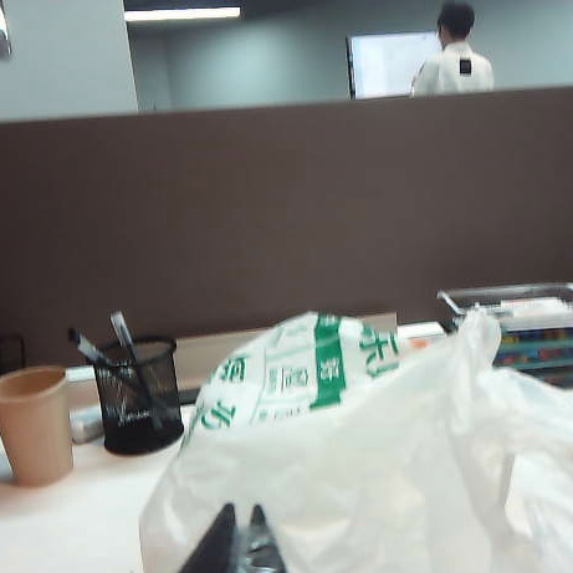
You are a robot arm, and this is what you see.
### How far across, left or right, is the bag seen at (375,446) from the jaws, in centimeters?
5.4 cm to the right

### Would moving the gripper 30 cm in its pointing direction leave it still before the bag seen at (375,446)?
No

